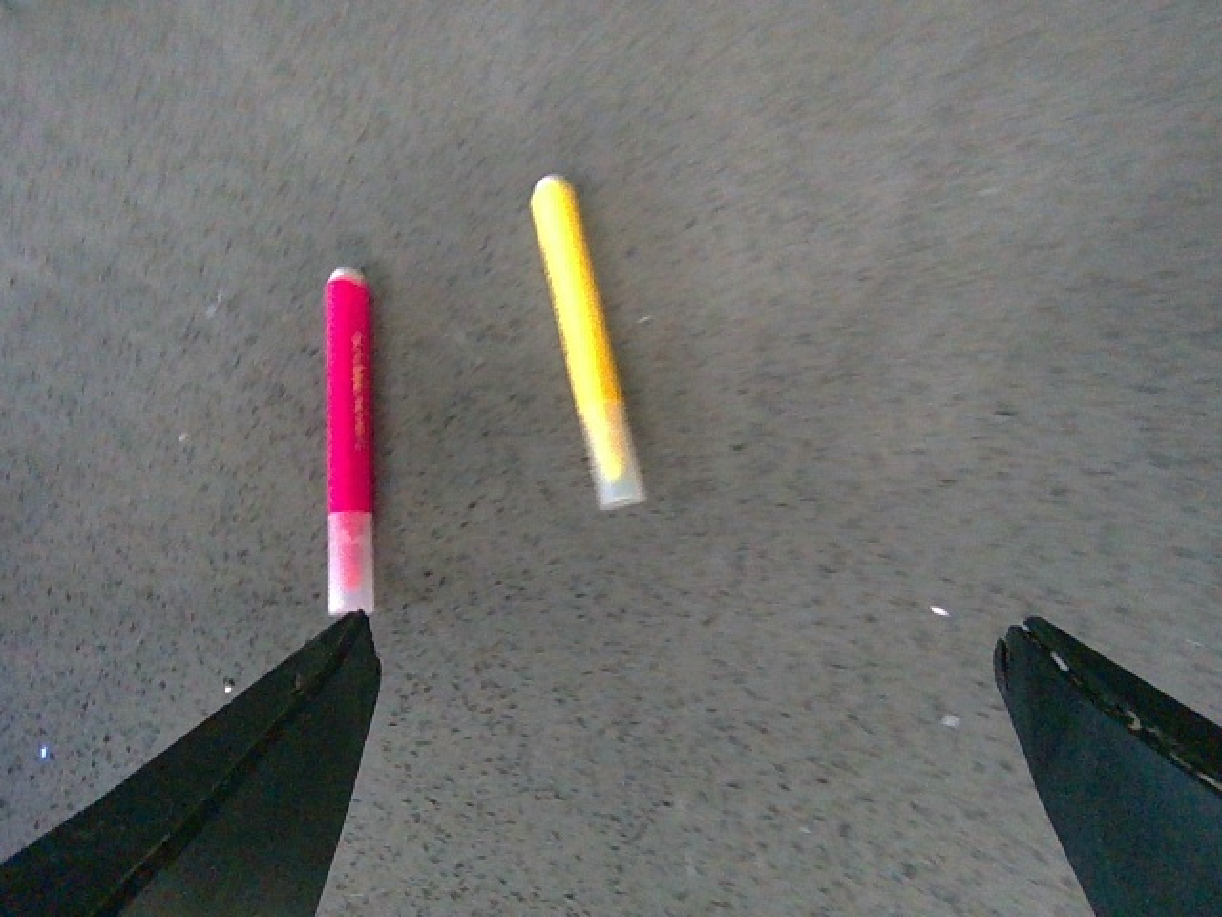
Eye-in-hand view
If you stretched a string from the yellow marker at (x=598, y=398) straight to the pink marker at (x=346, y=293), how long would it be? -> 11.6 cm
